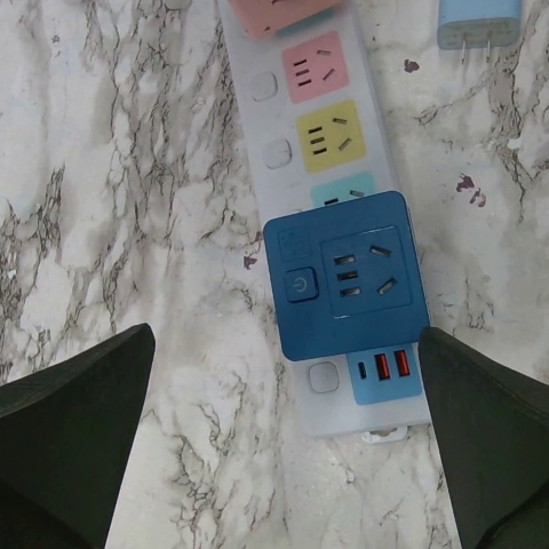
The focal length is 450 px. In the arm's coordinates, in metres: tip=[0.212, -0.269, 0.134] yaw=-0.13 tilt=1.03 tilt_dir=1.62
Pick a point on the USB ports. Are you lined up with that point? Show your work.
USB ports: at (384, 368)
Where the gripper would land if it went straight down: (310, 337)
Gap right in the picture: about 0.021 m
Gap up in the picture: about -0.015 m
Picture right, in the arm's axes = (cos(yaw), sin(yaw)) = (cos(-0.13), sin(-0.13)) = (0.992, -0.130)
Picture up, in the arm's axes = (-sin(yaw), cos(yaw)) = (0.130, 0.992)
Move = gap right * picture right + gap up * picture up = 0.021 * (0.992, -0.130) + (-0.015) * (0.130, 0.992) = (0.019, -0.018) m
Goal = tip + move = (0.212, -0.269) + (0.019, -0.018) = (0.231, -0.287) m
Distance to move = sqrt(0.019^2 + (-0.018)^2) = 0.026 m
Lined up (within 0.02 m)? 0.026 >= 0.02, so no
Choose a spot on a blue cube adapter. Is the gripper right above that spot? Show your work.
Blue cube adapter: at (348, 276)
Where the gripper would land if it went straight down: (310, 337)
Gap right in the picture: about 0.016 m
Gap up in the picture: about 0.023 m
Picture right, in the arm's axes = (cos(yaw), sin(yaw)) = (cos(-0.13), sin(-0.13)) = (0.992, -0.130)
Picture up, in the arm's axes = (-sin(yaw), cos(yaw)) = (0.130, 0.992)
Move = gap right * picture right + gap up * picture up = 0.016 * (0.992, -0.130) + 0.023 * (0.130, 0.992) = (0.019, 0.021) m
Goal = tip + move = (0.212, -0.269) + (0.019, 0.021) = (0.231, -0.248) m
Distance to move = sqrt(0.019^2 + 0.021^2) = 0.028 m
Lined up (within 0.02 m)? 0.028 >= 0.02, so no
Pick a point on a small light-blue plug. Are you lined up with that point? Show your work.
Small light-blue plug: at (479, 21)
Where the gripper would land if it went straight down: (310, 337)
Gap right in the picture: about 0.075 m
Gap up in the picture: about 0.163 m
Picture right, in the arm's axes = (cos(yaw), sin(yaw)) = (cos(-0.13), sin(-0.13)) = (0.992, -0.130)
Picture up, in the arm's axes = (-sin(yaw), cos(yaw)) = (0.130, 0.992)
Move = gap right * picture right + gap up * picture up = 0.075 * (0.992, -0.130) + 0.163 * (0.130, 0.992) = (0.096, 0.152) m
Goal = tip + move = (0.212, -0.269) + (0.096, 0.152) = (0.308, -0.117) m
Distance to move = sqrt(0.096^2 + 0.152^2) = 0.180 m
Lined up (within 0.02 m)? 0.180 >= 0.02, so no
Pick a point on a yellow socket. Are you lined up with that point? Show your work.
Yellow socket: at (327, 137)
Where the gripper would land if it went straight down: (310, 337)
Gap right in the picture: about -0.006 m (measured parallel to the ground, though from here the point appears right of the landing spot)
Gap up in the picture: about 0.108 m
Picture right, in the arm's axes = (cos(yaw), sin(yaw)) = (cos(-0.13), sin(-0.13)) = (0.992, -0.130)
Picture up, in the arm's axes = (-sin(yaw), cos(yaw)) = (0.130, 0.992)
Move = gap right * picture right + gap up * picture up = -0.006 * (0.992, -0.130) + 0.108 * (0.130, 0.992) = (0.008, 0.108) m
Goal = tip + move = (0.212, -0.269) + (0.008, 0.108) = (0.220, -0.161) m
Distance to move = sqrt(0.008^2 + 0.108^2) = 0.108 m
Lined up (within 0.02 m)? 0.108 >= 0.02, so no
